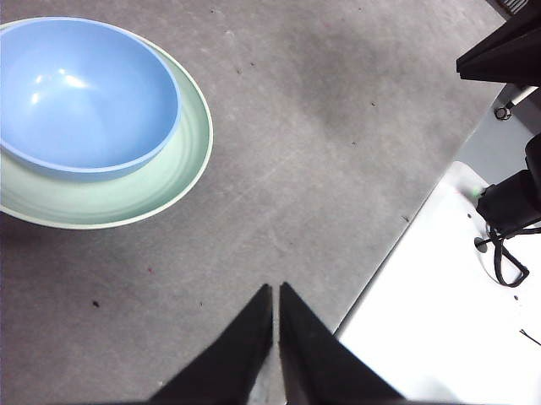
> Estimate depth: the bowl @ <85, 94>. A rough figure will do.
~314 mm
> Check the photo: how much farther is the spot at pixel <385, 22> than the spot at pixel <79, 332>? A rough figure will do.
~331 mm
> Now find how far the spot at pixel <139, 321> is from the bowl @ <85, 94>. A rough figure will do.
~187 mm
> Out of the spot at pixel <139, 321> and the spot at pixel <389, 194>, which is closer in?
The spot at pixel <139, 321>
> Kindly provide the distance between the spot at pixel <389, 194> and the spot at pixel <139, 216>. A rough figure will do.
~286 mm
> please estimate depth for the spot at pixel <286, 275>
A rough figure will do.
~343 mm
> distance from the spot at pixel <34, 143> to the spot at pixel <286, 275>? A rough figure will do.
~225 mm
